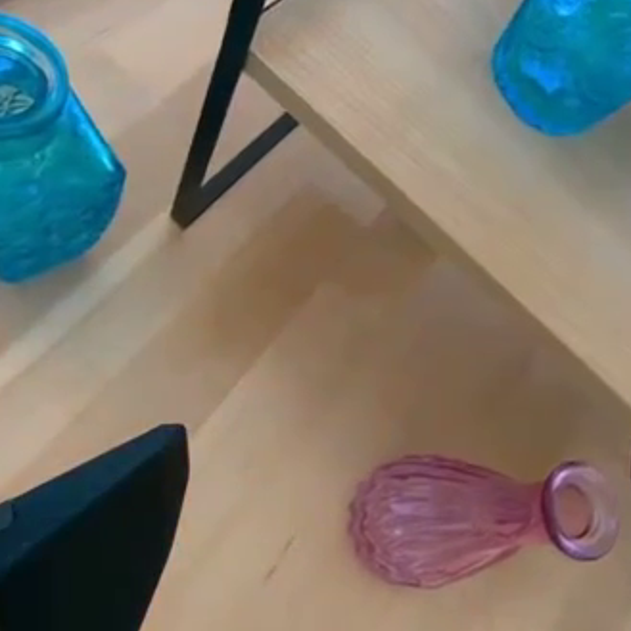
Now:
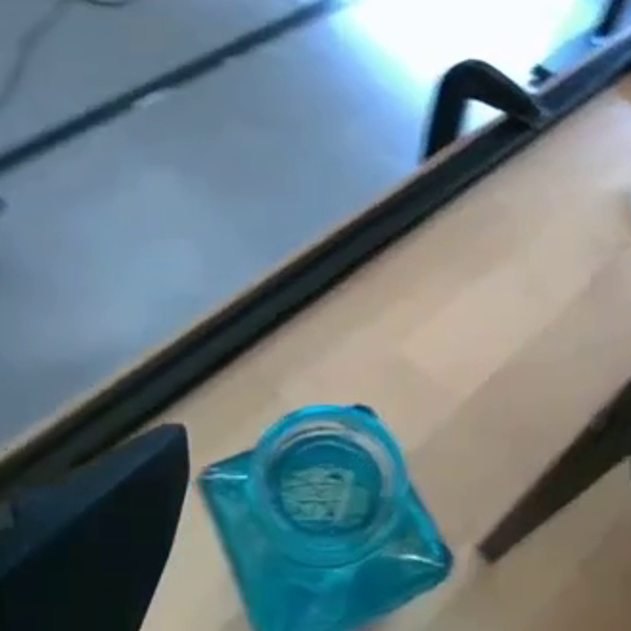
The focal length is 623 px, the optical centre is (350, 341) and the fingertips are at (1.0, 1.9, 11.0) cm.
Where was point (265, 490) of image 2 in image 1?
out of view
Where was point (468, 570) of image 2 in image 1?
[163, 233]
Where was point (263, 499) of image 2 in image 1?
out of view
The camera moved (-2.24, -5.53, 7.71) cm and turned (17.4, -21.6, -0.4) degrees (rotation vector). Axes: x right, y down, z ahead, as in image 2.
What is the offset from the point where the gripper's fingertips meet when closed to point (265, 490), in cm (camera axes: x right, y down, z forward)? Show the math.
Match in image 1: out of view, so can't triangulate
Depth by eye ~ 17.5 cm
Right of the camera = (x - centre x) * depth / focal length = (265 - 350) * 17.5 / 623 = -2.4 cm
Down from the camera = (y - centre y) * depth / focal length = (490 - 341) * 17.5 / 623 = 4.2 cm
From the fingertips = (right, down, depth) - fingertips = (-2.4, 4.2, 17.5) - (1.0, 1.9, 11.0) = (-3.4, 2.3, 6.5) cm
Between the fingers? no
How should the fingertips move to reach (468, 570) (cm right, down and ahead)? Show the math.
Match in image 1: (163, 233)
Lens distortion: small
Without the rotation = (163, 233) rotated by (-17.4, 21.6, 0.4) degrees = (405, 426)
Disparity in y = 426 - 570 = -144 px
Pixels from centre = 426 - 341 = 85 px
Depth = (focal length * move down - pixels from centre * move ahead) / disparity = (623 * (-5.53) - 85 * 7.71) / (-144) = (-3445.19 - 655.35) / (-144) = -4100.54 / (-144) = 28.5 cm
Right of the camera = (x - centre x) * depth / focal length = (468 - 350) * 28.5 / 623 = 5.4 cm
Down from the camera = (y - centre y) * depth / focal length = (570 - 341) * 28.5 / 623 = 10.5 cm
From the fingertips = (right, down, depth) - fingertips = (5.4, 10.5, 28.5) - (1.0, 1.9, 11.0) = (4.4, 8.6, 17.5) cm
Between the fingers? no
